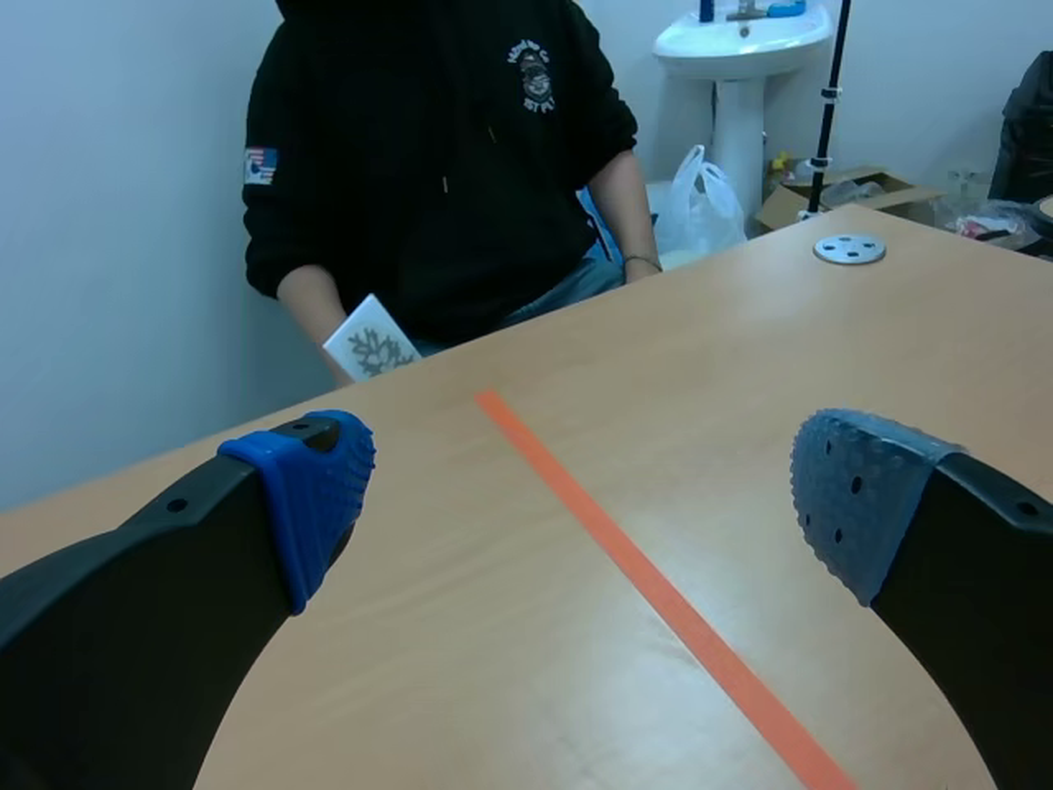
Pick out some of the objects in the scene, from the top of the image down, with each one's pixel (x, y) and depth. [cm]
1. white pedestal sink: [739, 56]; 196.9 cm
2. black pole: [831, 94]; 152.3 cm
3. black hoodie: [433, 157]; 83.1 cm
4. cardboard box: [900, 198]; 194.1 cm
5. white plastic bag: [703, 216]; 209.0 cm
6. round metal disc: [846, 249]; 75.4 cm
7. orange tape strip: [803, 756]; 31.5 cm

